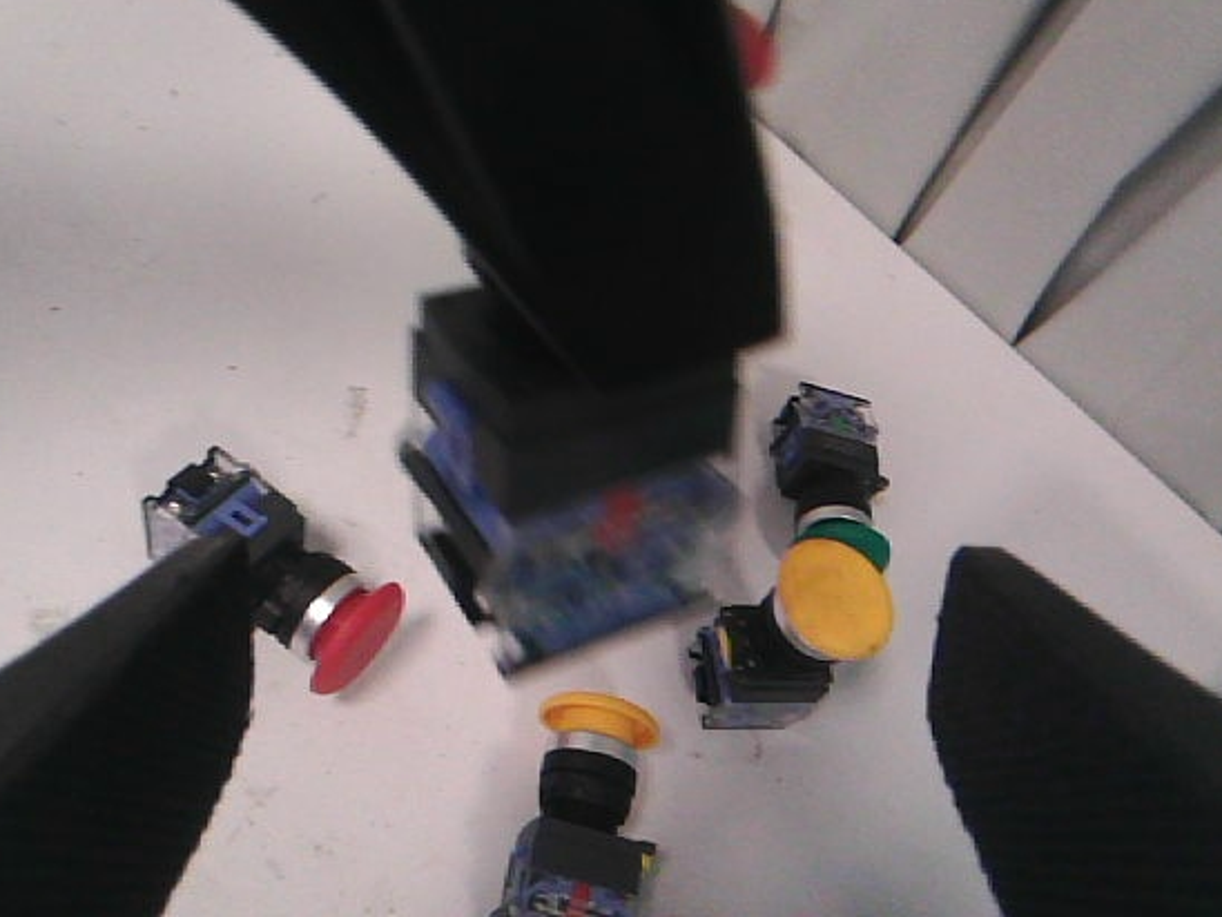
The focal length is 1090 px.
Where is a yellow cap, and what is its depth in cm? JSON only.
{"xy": [837, 599], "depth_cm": 34.0}
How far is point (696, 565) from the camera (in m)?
0.164
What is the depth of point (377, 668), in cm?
36.0
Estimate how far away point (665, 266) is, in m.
0.110
